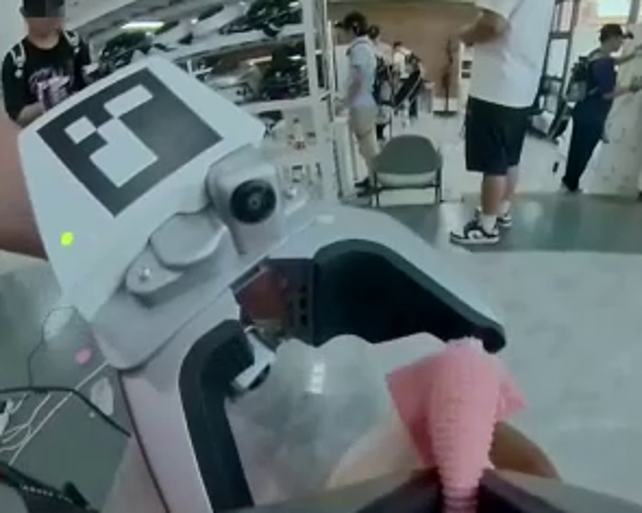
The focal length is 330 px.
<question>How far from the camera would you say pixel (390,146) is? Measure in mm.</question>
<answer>I'd say 2196 mm.</answer>
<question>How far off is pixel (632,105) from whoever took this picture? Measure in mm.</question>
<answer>Approximately 2313 mm.</answer>
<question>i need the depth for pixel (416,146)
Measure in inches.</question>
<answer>85 in from the camera.</answer>
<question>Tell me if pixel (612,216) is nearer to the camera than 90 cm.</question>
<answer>no</answer>
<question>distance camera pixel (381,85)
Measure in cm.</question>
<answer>298 cm, roughly.</answer>
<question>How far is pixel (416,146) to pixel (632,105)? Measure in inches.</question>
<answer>My estimate is 104 in.</answer>
